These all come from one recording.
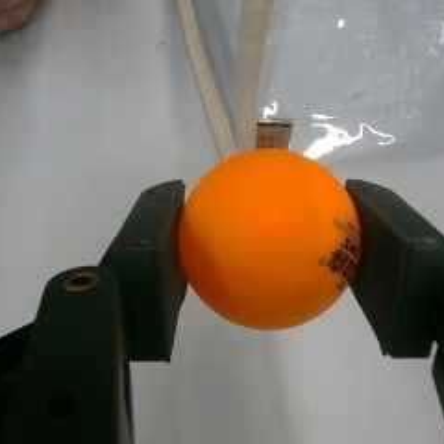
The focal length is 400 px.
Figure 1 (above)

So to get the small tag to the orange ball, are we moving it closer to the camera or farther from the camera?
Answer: closer
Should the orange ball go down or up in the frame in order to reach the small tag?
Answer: up
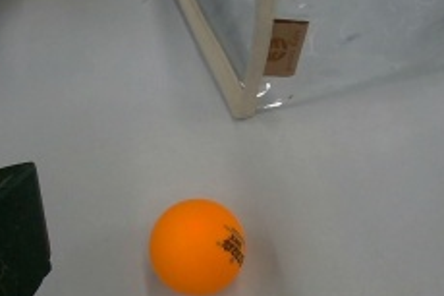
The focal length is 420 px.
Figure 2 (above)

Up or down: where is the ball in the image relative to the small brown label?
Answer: down
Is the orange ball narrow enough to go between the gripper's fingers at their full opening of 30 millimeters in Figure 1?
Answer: No
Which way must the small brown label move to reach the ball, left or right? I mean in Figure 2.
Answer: left
